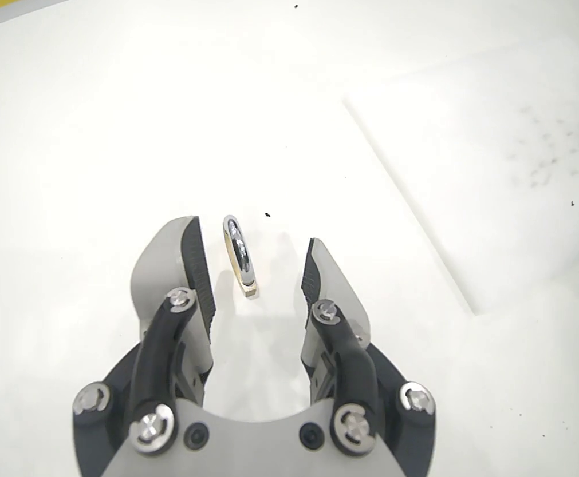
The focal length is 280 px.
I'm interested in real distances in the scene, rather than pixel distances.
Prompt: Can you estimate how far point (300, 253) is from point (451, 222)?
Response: About 119 mm.

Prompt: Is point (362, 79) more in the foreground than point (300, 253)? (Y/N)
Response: N

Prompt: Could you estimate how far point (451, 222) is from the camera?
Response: Depth: 219 mm.

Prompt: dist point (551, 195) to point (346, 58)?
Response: roughly 211 mm

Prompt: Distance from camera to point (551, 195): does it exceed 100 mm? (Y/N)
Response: Y

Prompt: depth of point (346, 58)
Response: I'd estimate 253 mm.

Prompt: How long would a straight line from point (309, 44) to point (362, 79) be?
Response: Best guess: 59 mm.

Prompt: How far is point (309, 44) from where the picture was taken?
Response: I'd say 253 mm.

